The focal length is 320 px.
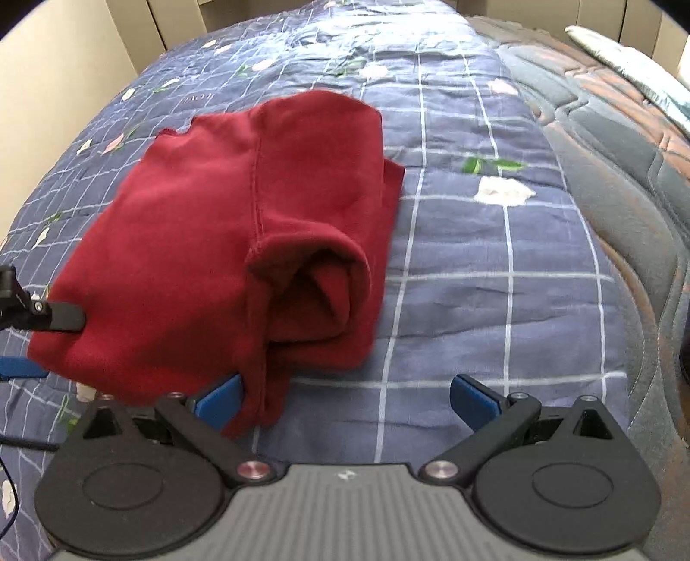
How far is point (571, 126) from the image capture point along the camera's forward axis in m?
0.326

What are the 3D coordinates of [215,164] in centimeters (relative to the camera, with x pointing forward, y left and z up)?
(21.0, 10.0, 10.2)

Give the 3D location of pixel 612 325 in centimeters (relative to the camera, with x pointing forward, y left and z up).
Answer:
(15.5, -17.1, -1.6)

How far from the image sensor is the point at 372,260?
16.9 centimetres

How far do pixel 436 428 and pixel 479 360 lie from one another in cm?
4.4

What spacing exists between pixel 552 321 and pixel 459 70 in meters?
0.368

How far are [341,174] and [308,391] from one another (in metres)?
0.125

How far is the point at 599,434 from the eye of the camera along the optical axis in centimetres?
6.4

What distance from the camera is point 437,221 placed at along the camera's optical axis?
0.695 feet

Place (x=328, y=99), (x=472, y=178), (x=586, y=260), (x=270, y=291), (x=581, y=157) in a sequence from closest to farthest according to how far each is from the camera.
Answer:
1. (x=270, y=291)
2. (x=586, y=260)
3. (x=328, y=99)
4. (x=472, y=178)
5. (x=581, y=157)

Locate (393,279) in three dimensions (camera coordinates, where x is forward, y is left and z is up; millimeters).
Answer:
(195, -28, 13)

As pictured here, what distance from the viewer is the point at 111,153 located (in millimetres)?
376

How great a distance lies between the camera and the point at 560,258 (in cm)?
18.1

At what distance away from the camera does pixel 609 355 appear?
148 millimetres

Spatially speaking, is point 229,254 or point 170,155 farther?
point 170,155

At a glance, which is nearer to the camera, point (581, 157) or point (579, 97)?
point (581, 157)

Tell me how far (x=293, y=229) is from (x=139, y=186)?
175 mm

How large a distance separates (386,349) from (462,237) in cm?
9.2

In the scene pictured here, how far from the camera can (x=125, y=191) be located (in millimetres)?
211

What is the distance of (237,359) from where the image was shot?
0.489 ft

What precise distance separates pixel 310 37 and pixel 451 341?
2.168 ft

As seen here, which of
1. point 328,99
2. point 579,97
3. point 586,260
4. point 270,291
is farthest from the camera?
point 579,97

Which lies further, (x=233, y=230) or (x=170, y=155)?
(x=170, y=155)
